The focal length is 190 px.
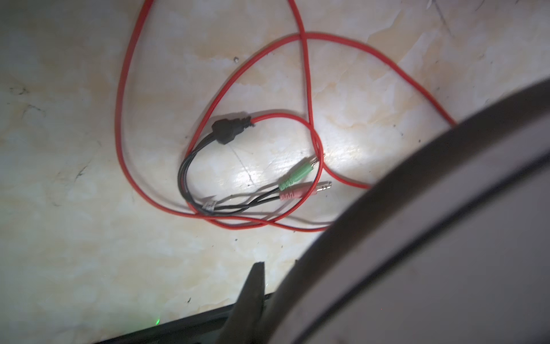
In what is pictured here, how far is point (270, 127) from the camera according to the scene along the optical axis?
15.6 centimetres

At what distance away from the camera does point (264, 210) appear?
18.4cm

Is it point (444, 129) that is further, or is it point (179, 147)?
point (444, 129)

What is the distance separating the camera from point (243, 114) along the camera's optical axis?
14.9cm

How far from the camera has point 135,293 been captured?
202 millimetres

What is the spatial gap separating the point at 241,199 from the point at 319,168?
0.246 ft

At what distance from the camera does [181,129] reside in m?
0.147

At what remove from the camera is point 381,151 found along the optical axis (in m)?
0.177

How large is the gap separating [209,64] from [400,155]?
18.0cm

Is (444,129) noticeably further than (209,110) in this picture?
Yes

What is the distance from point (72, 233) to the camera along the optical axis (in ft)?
0.551

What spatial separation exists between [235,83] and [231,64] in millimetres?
12

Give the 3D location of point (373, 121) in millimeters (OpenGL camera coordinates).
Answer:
(82, 34, -166)

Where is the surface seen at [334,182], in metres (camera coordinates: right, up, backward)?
(0.054, -0.017, -0.183)

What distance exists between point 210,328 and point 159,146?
0.207 meters

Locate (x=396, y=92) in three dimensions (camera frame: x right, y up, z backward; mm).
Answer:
(98, 55, -159)

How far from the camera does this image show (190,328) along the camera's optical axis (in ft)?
0.744

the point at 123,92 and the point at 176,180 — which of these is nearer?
the point at 123,92

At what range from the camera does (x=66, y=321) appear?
0.204 meters

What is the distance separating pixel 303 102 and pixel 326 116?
0.022 m

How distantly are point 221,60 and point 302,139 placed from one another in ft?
0.270
